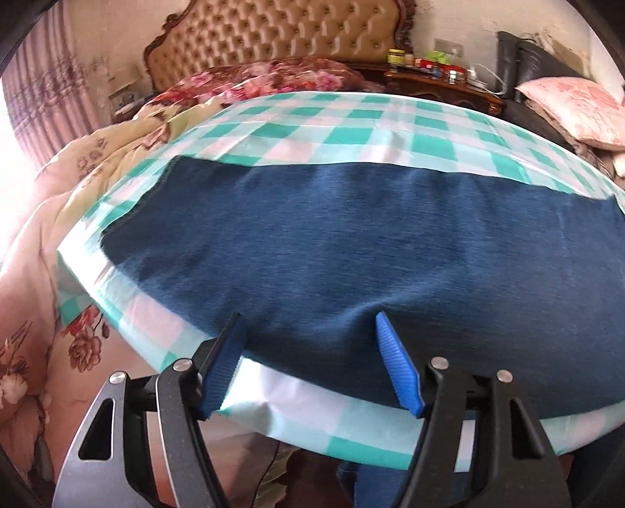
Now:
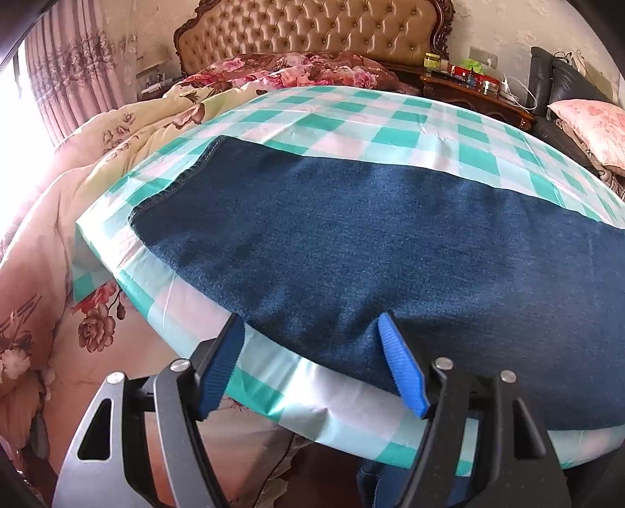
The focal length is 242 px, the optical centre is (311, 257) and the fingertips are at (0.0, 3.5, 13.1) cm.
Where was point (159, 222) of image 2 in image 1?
[123, 242]
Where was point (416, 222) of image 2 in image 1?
[355, 216]
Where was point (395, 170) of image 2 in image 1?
[337, 169]
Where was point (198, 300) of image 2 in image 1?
[157, 310]
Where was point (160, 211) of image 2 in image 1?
[124, 232]
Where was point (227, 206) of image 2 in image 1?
[181, 222]
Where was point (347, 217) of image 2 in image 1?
[288, 220]
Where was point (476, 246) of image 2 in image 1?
[421, 233]
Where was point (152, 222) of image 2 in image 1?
[117, 242]
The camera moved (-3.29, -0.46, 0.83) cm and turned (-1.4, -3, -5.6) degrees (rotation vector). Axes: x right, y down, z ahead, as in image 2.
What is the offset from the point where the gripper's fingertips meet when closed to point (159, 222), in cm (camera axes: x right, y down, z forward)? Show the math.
Match in image 1: (123, 242)
Lens distortion: too large to triangulate
Depth by eye ≈ 17.2 cm
Right of the camera ≈ -12.7 cm
Down from the camera ≈ -3.0 cm
Offset = (right, down, depth) − fingertips = (-12.7, -3.0, 17.2) − (0.0, 3.5, 13.1) = (-12.7, -6.5, 4.1) cm
Between the fingers? no
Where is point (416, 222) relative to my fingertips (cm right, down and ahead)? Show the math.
Match in image 1: (355, 216)
Lens distortion: too large to triangulate
Depth by eye ≈ 16.9 cm
Right of the camera ≈ 7.9 cm
Down from the camera ≈ -2.7 cm
Offset = (right, down, depth) − fingertips = (7.9, -2.7, 16.9) − (0.0, 3.5, 13.1) = (7.9, -6.2, 3.8) cm
Between the fingers? no
